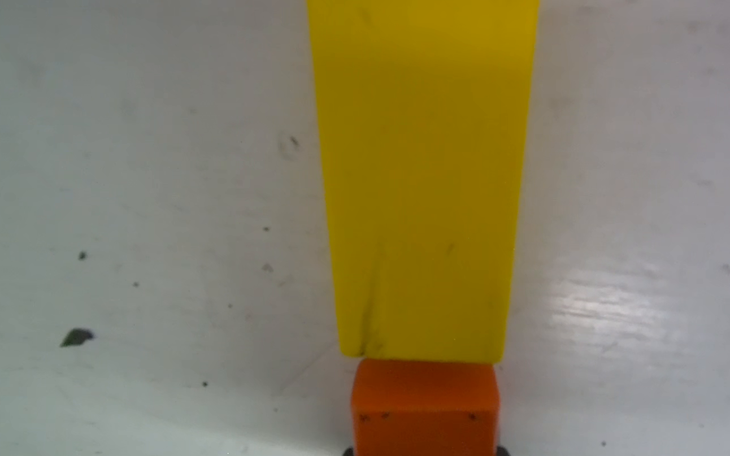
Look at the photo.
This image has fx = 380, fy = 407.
<question>how far away is the yellow block at pixel (420, 151) from the camera in this shot
Measure in centimeters. Return JSON.</question>
<answer>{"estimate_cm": 5.6}</answer>
<question>camera to the small orange block at pixel (423, 444) distance pls
Measure in centimeters. Return JSON.</question>
<answer>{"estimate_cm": 7.5}</answer>
<question>What's the distance between the surface at (175, 425) and the small orange block at pixel (423, 444)? Measure in centimeters. Return JSON.</question>
<answer>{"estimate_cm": 6.9}</answer>
<question>Between the surface at (638, 235) and the surface at (175, 425), which is at greater depth? Return JSON.</question>
<answer>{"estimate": "surface at (175, 425)"}</answer>
<question>Looking at this photo, is the surface at (655, 56) farther from the camera than the surface at (210, 413)? Return JSON.</question>
<answer>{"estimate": false}</answer>
